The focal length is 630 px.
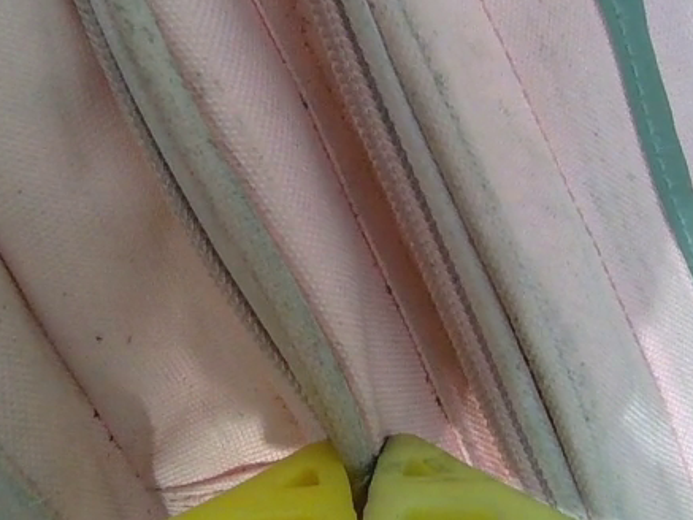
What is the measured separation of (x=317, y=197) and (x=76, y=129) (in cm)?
3.5

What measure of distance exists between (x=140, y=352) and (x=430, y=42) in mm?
61

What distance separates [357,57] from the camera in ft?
0.266

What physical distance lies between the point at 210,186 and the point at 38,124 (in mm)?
27

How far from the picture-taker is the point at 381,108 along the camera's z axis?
8.3cm

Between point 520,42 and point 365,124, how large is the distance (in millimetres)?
33

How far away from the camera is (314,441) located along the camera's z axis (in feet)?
0.303

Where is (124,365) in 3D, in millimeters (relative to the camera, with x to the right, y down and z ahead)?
(-33, 16, 93)

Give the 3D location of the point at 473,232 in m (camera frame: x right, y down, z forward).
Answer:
(0.018, -0.004, 0.089)

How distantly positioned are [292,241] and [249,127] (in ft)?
0.050

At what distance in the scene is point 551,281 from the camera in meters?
0.097

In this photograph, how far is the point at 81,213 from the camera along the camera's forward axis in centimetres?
8.8

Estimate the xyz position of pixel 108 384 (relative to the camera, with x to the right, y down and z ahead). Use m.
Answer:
(-0.035, 0.018, 0.093)

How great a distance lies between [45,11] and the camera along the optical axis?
83 mm

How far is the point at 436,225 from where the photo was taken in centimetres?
8.8

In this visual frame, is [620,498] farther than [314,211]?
Yes

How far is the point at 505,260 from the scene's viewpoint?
0.091 metres

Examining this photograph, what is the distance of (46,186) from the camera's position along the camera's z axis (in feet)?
0.282

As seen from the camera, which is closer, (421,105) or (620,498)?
(421,105)

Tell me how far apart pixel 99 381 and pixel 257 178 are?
0.134ft
